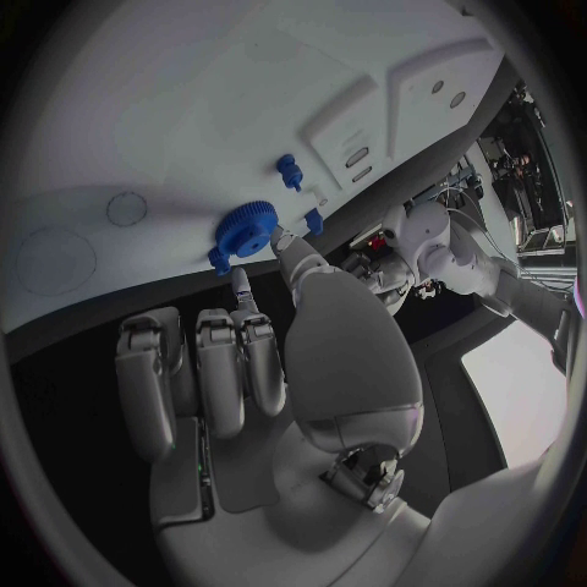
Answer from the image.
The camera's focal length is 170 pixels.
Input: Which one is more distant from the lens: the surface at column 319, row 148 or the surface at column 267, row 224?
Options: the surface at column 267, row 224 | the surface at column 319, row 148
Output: the surface at column 267, row 224
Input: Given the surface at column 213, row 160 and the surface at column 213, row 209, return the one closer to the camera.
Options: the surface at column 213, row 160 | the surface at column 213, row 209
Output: the surface at column 213, row 160
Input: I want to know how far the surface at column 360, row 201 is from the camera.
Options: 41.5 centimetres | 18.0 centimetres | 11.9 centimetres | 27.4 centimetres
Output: 27.4 centimetres
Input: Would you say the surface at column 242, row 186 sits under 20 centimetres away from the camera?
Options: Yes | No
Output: Yes
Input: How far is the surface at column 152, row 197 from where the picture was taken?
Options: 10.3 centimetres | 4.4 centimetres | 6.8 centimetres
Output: 6.8 centimetres
